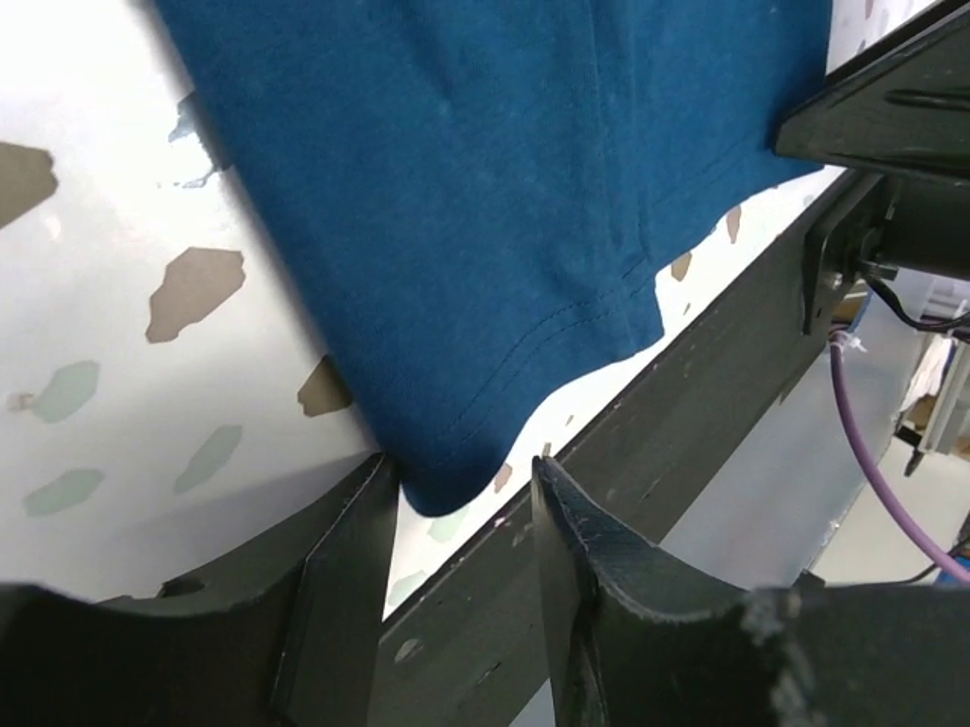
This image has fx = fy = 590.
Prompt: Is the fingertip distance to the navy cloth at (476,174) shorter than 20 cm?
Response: Yep.

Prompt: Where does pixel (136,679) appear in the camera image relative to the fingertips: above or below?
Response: Below.

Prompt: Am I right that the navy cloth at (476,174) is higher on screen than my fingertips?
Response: Yep.

